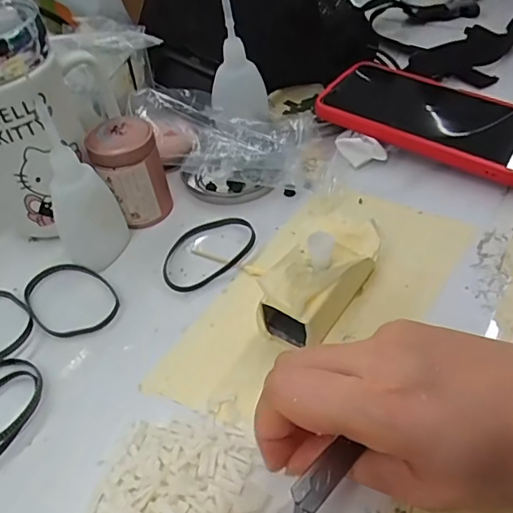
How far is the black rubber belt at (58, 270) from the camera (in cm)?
32.8
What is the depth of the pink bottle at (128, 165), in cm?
36.2
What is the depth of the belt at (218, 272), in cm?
34.8
